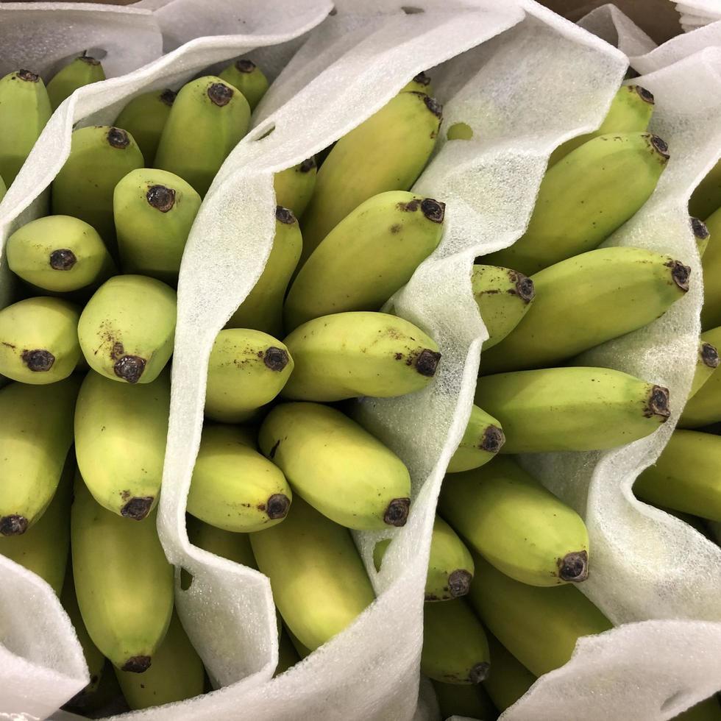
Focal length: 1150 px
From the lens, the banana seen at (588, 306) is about 50.6 centimeters away.
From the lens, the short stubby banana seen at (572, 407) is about 48.5 centimeters away.
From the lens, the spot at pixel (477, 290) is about 48.8 centimeters away.
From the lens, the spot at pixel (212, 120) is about 53.7 centimeters away.
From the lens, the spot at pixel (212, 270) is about 48.0 centimeters away.
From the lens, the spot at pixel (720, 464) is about 53.5 centimeters away.
